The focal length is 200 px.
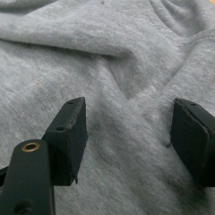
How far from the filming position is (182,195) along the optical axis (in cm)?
8.6

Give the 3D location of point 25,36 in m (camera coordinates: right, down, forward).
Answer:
(-0.056, -0.049, 0.135)

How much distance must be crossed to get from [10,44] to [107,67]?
0.07 metres

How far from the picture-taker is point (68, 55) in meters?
0.14

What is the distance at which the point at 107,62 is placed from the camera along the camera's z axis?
138mm

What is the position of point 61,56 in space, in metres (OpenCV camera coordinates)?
(-0.032, -0.035, 0.137)

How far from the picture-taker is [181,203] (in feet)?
0.28

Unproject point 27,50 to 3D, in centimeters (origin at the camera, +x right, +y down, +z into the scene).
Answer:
(-5.6, -4.0, 13.7)

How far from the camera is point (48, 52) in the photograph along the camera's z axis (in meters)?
0.14

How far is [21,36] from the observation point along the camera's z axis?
13.6cm

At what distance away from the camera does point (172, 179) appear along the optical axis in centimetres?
9.3

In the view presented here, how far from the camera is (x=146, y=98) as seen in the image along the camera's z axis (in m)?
0.12

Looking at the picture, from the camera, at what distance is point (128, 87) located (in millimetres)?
131
